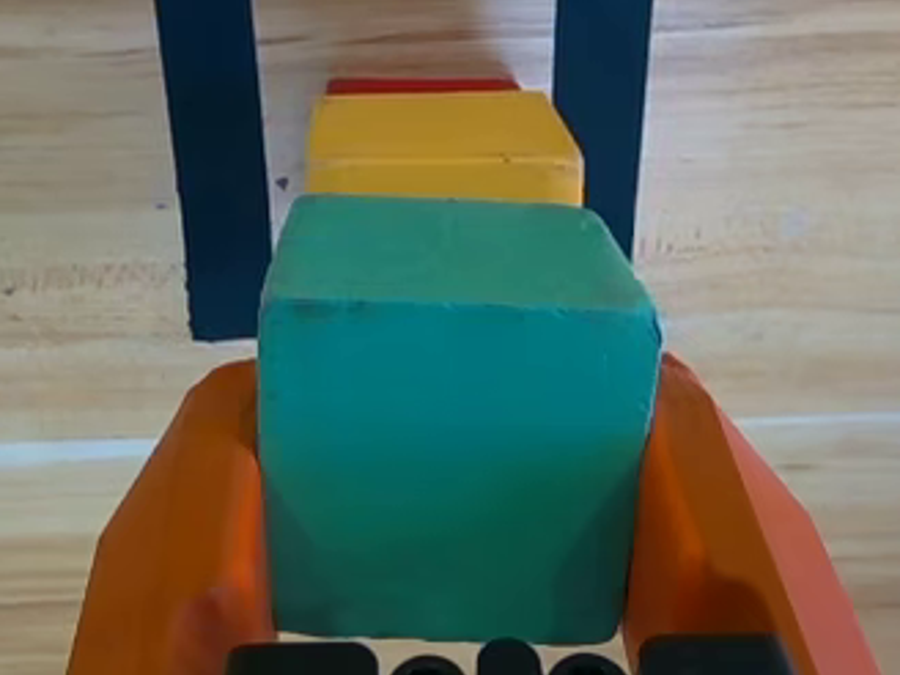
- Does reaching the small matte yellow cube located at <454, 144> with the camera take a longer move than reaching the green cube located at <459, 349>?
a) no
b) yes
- b
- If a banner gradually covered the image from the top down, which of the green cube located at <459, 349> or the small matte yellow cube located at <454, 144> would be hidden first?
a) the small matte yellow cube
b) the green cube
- a
